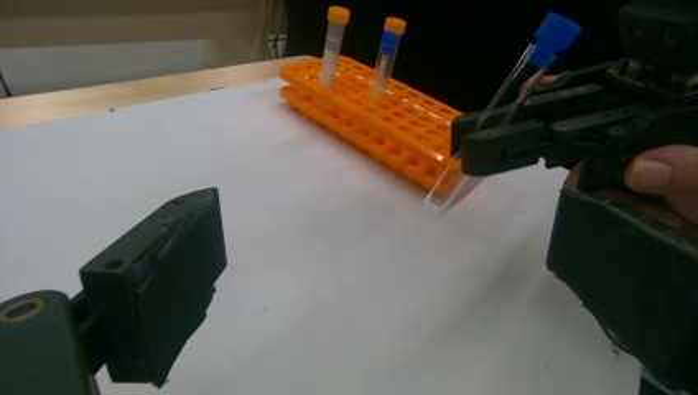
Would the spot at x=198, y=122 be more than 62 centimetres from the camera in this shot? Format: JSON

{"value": false}

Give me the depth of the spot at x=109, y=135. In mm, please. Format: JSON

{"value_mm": 331}

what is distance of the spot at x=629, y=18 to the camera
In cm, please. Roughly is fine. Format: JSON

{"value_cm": 19}

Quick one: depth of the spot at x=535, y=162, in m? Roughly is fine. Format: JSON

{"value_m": 0.18}

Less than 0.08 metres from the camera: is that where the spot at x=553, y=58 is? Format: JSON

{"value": false}

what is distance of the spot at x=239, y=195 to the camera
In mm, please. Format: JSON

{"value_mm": 307}

